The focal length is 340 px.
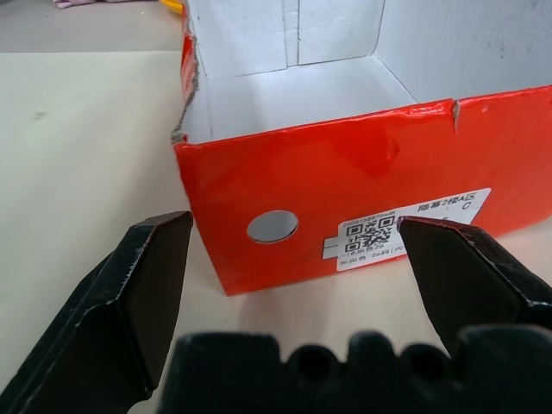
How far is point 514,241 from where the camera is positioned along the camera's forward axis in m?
0.154

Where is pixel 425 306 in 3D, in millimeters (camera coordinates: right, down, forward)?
(42, 27, 92)

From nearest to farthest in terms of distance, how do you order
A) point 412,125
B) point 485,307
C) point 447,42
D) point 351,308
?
point 485,307
point 412,125
point 351,308
point 447,42

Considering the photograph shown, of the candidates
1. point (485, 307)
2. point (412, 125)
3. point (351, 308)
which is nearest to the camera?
point (485, 307)

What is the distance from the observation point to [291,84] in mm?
267

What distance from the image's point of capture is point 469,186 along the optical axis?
115mm

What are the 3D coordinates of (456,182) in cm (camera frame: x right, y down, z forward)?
(6.1, -0.8, 11.2)

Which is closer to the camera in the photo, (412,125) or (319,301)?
(412,125)

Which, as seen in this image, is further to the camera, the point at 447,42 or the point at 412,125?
the point at 447,42

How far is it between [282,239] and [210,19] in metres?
0.194

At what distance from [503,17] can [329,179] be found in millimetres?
149

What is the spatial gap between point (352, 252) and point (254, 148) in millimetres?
69

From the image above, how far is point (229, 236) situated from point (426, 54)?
0.205m

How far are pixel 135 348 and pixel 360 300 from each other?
97mm

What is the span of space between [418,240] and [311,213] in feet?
0.106

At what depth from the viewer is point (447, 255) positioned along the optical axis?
79mm

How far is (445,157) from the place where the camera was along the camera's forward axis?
0.103m

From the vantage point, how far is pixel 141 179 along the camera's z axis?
0.199 meters

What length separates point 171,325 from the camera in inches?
3.06

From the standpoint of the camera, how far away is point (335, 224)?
11.7 cm

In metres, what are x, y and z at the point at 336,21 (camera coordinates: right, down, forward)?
(0.050, -0.143, 0.262)

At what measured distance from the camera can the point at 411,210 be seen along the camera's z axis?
113 mm
